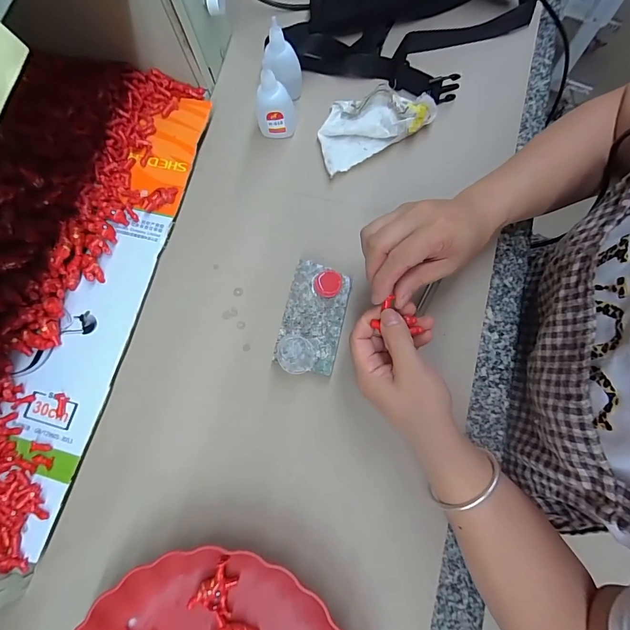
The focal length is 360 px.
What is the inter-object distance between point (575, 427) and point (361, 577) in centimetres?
23.2

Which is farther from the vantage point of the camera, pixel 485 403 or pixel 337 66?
pixel 337 66

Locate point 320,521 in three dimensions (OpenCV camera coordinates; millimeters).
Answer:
(5, 202, 352)

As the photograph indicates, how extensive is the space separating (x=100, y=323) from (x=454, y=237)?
360 mm

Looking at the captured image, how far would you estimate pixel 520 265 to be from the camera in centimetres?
38.7

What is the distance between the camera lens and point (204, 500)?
0.350 metres

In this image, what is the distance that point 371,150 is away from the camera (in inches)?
17.02

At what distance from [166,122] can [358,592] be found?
54.9 cm

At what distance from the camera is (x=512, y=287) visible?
0.381 metres

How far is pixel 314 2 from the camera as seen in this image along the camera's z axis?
465mm

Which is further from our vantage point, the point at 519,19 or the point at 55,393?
the point at 519,19

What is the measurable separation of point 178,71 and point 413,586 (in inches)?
24.15

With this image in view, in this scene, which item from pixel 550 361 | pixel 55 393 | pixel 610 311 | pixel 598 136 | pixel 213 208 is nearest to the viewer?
pixel 610 311

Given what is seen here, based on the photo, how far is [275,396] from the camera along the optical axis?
14.77 inches

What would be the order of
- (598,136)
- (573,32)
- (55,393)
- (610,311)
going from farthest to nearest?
(573,32)
(55,393)
(598,136)
(610,311)

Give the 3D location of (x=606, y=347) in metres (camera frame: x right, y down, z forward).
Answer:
(0.196, 0.022, 0.242)

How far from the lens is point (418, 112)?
41.5cm

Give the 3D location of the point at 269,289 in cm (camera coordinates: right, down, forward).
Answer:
(-5.0, -2.8, 40.3)

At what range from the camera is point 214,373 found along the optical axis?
37.4 cm

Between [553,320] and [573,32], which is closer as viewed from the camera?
[553,320]

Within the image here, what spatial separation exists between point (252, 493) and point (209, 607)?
0.314 feet

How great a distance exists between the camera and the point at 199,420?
0.362 meters

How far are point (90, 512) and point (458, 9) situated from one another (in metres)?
0.736
